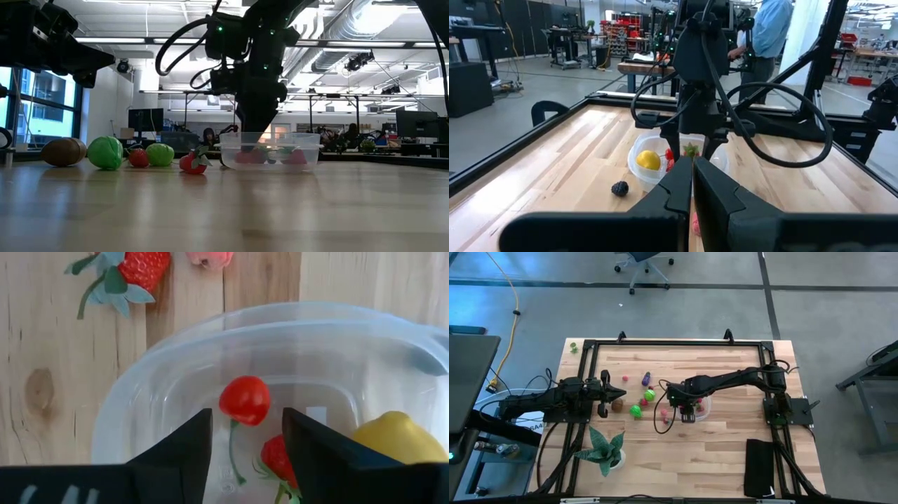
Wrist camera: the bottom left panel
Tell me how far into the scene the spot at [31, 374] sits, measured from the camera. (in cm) Roughly 13.7cm from the viewpoint.
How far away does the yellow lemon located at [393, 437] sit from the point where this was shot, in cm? Around 9.3cm.
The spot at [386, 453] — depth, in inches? It's roughly 3.6in from the lens.
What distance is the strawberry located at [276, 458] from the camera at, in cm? Somewhere near 12.9cm.
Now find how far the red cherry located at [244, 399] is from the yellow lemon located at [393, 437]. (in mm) approx 67mm
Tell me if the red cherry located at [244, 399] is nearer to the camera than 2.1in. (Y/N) N
